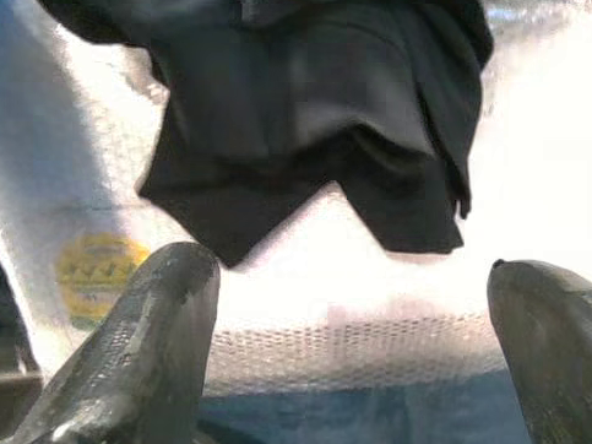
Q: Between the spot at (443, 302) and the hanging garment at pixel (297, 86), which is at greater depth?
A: Farther: the spot at (443, 302)
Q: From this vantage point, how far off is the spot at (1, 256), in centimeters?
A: It's 33.9 centimeters away.
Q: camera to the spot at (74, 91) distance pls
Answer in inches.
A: About 11.3 inches from the camera.
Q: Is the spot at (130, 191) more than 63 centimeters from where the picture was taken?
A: No
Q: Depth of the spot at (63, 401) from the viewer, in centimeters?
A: Close to 5.9 centimeters.
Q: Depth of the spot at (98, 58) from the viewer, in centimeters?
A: It's 28.1 centimeters away.
